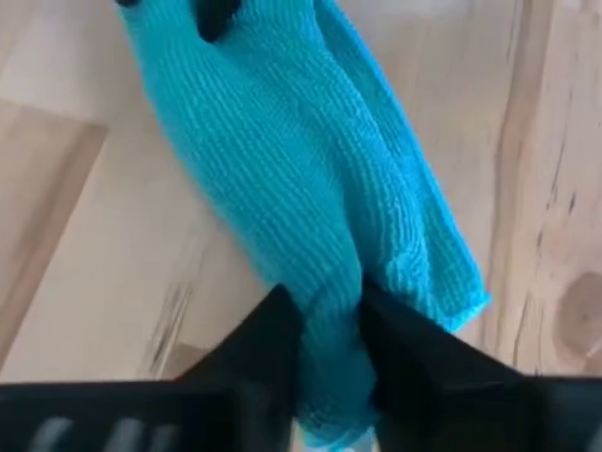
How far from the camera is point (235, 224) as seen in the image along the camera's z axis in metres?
0.10

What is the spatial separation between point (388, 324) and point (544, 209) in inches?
2.41

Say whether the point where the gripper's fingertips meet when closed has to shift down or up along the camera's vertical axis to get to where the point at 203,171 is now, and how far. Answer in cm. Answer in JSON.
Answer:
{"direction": "up", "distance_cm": 3.2}

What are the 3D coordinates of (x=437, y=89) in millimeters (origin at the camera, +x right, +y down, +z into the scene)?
(38, -38, 116)

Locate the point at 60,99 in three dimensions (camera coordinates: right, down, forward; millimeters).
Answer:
(-67, -35, 112)

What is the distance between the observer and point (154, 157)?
4.29 inches

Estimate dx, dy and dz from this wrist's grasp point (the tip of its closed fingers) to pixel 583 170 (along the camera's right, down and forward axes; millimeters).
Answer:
(69, -34, 3)

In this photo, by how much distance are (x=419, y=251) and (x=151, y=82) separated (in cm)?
7.9

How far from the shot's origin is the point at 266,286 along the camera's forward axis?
10.2cm

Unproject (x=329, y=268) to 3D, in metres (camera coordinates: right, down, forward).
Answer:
(0.006, 0.009, 0.091)

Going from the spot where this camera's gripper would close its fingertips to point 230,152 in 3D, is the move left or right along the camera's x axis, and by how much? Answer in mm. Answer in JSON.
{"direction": "left", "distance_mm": 24}

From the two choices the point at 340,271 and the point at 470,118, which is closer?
the point at 340,271

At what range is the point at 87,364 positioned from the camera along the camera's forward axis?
0.10 metres

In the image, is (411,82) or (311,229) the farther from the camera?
(411,82)

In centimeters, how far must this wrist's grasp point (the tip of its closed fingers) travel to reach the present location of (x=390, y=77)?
6.4

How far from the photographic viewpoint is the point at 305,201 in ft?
0.31

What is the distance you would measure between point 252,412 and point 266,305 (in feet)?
0.14

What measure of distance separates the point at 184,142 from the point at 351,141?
0.04m

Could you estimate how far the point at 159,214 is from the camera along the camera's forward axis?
106mm

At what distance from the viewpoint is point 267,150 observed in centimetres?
9.8

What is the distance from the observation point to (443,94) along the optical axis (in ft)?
0.38

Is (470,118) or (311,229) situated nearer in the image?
(311,229)

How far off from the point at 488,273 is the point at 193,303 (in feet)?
0.25

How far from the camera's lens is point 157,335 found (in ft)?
0.33

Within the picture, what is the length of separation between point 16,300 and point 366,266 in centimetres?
8.8
